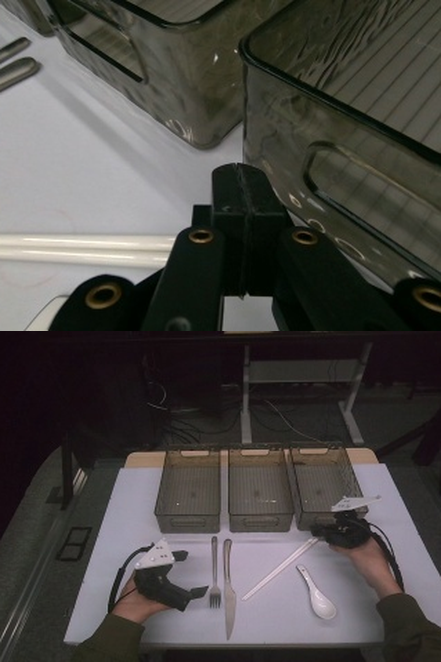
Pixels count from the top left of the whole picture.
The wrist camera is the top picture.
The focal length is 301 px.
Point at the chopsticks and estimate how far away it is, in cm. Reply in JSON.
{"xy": [39, 248], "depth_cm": 14.6}
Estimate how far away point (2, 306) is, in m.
0.134
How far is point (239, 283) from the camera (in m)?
0.074
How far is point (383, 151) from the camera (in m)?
0.076
